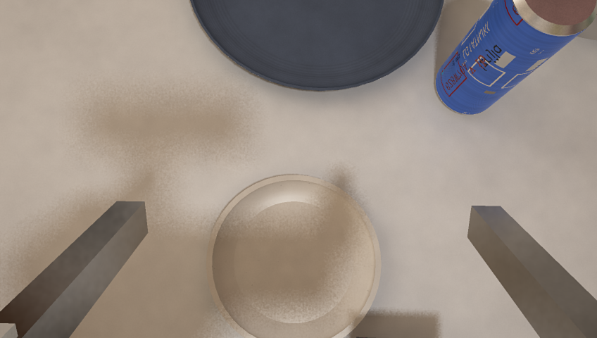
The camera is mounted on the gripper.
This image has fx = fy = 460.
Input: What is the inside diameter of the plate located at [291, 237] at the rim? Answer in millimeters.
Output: 122mm
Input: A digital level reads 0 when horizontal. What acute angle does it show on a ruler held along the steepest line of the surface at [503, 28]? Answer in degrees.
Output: 90 degrees
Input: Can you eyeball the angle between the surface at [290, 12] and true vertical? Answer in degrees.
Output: 90 degrees
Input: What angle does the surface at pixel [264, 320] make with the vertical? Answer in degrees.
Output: 74 degrees
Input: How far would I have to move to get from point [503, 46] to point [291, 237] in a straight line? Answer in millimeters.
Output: 198mm
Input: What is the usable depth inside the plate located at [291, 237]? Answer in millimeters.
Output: 8mm
